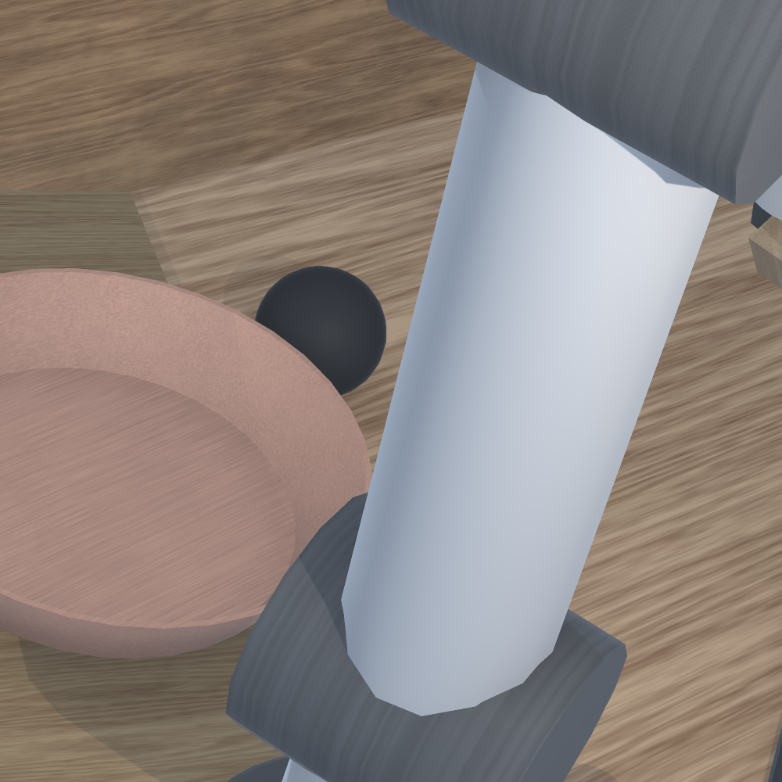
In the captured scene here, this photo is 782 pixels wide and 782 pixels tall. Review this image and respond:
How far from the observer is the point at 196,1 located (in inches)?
71.52

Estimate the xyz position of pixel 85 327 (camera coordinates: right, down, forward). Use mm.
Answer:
(-150, -31, 1218)

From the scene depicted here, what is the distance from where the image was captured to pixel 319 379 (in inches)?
47.18

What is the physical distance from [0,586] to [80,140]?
2.585 ft

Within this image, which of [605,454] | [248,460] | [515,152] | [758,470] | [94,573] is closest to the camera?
[515,152]

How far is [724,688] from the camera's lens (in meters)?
1.174

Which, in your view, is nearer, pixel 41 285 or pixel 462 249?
pixel 462 249

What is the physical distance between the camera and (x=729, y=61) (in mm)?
611

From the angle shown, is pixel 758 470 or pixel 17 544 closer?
pixel 17 544

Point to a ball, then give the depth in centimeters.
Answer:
(328,322), 121.4 centimeters

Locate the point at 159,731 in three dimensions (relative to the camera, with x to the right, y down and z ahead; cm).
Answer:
(-9.9, 14.6, 106.2)

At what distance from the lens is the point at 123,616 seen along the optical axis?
110.2 centimetres

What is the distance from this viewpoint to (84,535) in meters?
1.134

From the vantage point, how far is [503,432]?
0.753m

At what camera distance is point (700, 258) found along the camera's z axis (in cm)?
144.6

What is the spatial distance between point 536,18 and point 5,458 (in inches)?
22.90

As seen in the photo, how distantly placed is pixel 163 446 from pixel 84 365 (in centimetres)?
6.3

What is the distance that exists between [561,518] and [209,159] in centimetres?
119.4
